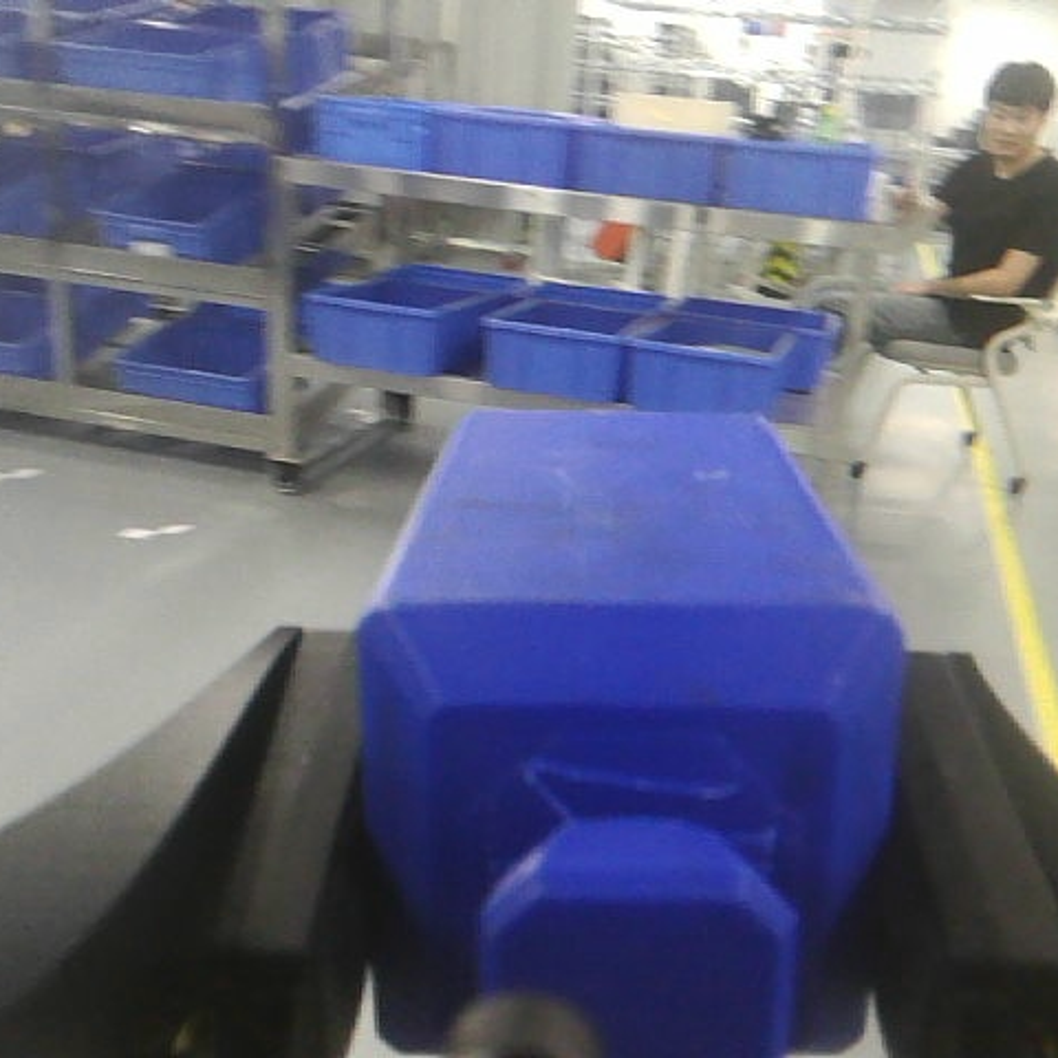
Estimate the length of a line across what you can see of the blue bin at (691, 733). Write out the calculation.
Physical size ≈ 4.3 cm
Edges: (364, 733), (895, 733)
Apparent size = 895 - 364 = 531 px
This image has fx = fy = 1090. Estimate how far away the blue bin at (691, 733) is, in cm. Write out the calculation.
Depth = focal length × physical size / apparent size = 1090 × 4.3 / 531 = 8.8 cm
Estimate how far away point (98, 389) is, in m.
3.123
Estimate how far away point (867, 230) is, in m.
2.410
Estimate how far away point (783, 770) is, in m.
0.082
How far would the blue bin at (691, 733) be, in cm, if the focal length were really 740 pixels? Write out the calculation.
Depth = focal length × physical size / apparent size = 740 × 4.3 / 531 = 6.0 cm
